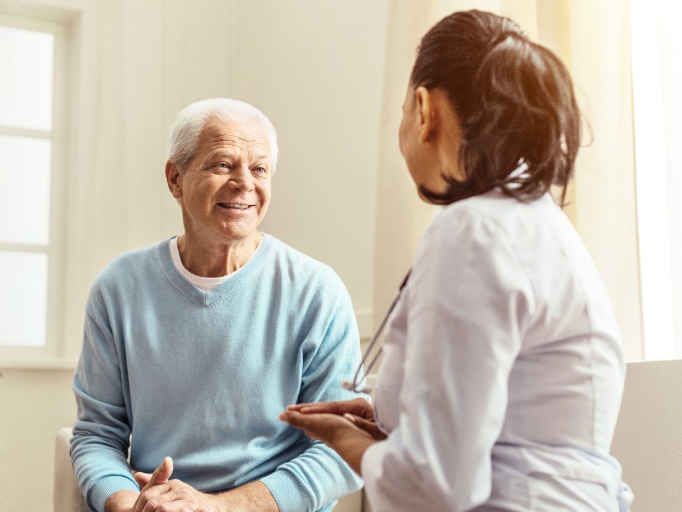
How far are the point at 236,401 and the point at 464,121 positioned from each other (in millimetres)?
939

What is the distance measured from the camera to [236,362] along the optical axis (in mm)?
1649

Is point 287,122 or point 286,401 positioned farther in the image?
point 287,122

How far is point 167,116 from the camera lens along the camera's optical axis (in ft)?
12.0

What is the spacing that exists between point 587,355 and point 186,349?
1.05m

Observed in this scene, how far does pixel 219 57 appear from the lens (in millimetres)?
3842

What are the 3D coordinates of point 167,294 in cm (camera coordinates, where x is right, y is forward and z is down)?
(-38, 173, 8)

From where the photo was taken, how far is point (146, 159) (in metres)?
3.59

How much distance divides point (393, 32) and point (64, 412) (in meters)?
2.10

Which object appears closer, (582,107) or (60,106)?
(582,107)

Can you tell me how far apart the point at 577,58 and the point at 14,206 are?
261 centimetres

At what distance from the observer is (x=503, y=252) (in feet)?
2.54

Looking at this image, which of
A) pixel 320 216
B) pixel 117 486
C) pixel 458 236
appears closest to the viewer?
pixel 458 236

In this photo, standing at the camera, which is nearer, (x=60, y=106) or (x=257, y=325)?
(x=257, y=325)

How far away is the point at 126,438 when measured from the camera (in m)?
1.74

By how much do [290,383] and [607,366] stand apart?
937mm

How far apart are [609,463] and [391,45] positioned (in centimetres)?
191

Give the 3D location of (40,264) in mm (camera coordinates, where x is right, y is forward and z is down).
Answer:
(-1332, 3474, 40)

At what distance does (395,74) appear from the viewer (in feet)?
8.07

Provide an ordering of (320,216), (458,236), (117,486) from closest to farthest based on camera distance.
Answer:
(458,236)
(117,486)
(320,216)

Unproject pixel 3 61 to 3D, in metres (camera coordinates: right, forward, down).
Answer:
(-1.51, 3.51, -0.87)

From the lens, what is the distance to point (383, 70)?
284 cm

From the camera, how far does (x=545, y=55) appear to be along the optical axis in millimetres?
905
